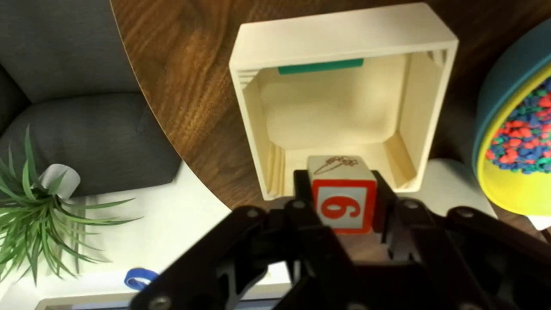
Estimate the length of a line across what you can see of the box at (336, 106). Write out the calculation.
Real size ~ 13.3 cm
Edge pixels: (242, 118), (444, 93)
Size in the image = sqrt((444 - 242)**2 + (118 - 93)**2) = 204 px
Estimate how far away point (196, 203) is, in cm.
111.2
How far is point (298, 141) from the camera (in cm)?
31.7
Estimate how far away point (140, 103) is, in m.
1.03
